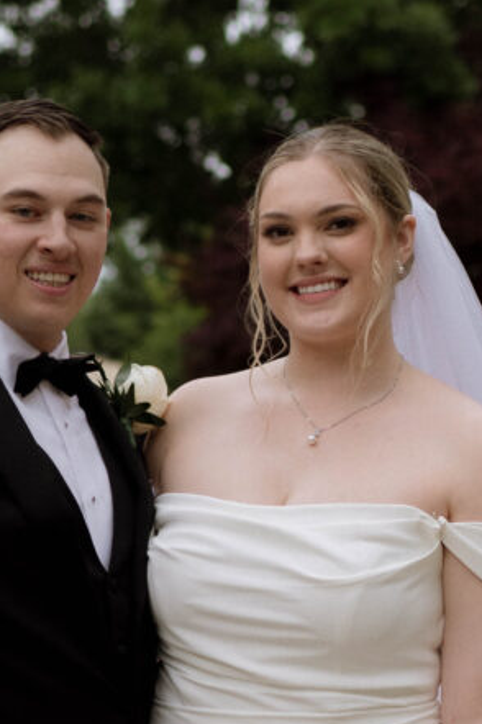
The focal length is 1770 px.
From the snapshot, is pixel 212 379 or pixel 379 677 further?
pixel 212 379

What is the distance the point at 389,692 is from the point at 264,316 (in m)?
0.85

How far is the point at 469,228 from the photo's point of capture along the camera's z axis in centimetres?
1855

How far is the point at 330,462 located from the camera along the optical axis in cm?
301

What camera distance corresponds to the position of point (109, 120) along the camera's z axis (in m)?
19.5

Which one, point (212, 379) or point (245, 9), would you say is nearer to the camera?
point (212, 379)

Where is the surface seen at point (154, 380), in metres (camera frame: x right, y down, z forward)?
(-0.16, 0.03, 3.25)

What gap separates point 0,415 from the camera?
8.99ft

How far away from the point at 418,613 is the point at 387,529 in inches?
5.8

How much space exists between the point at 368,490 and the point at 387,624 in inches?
9.0

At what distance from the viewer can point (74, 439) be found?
9.61 ft

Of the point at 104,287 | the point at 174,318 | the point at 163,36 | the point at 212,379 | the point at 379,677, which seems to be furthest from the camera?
the point at 104,287

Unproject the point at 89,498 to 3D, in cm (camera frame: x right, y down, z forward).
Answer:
(-25, 22, 288)

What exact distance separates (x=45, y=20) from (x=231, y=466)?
18157 mm

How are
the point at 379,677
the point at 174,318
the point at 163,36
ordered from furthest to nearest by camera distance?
the point at 174,318 → the point at 163,36 → the point at 379,677

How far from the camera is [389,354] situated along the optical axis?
3.15 meters

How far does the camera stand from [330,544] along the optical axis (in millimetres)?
2862

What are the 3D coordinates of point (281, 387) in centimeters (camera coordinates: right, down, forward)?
(7, 5, 320)

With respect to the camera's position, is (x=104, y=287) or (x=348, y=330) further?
(x=104, y=287)

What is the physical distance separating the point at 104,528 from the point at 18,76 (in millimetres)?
17995

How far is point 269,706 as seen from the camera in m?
2.90

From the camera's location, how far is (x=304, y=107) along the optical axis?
66.4ft

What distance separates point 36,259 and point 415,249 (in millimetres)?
984
